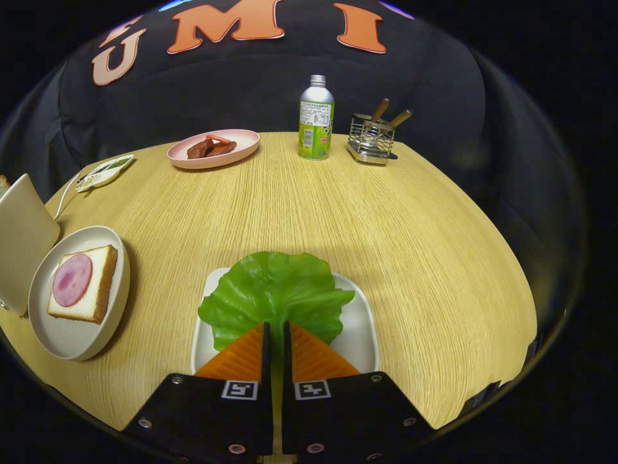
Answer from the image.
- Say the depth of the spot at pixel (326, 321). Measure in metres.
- Approximately 0.143 m.
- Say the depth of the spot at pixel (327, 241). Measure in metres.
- Approximately 0.237 m.
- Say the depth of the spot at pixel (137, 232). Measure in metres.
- Approximately 0.218 m.
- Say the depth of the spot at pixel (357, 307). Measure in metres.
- Approximately 0.165 m.
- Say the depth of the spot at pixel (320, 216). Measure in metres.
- Approximately 0.273 m.
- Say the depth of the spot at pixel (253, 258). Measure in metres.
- Approximately 0.157 m.
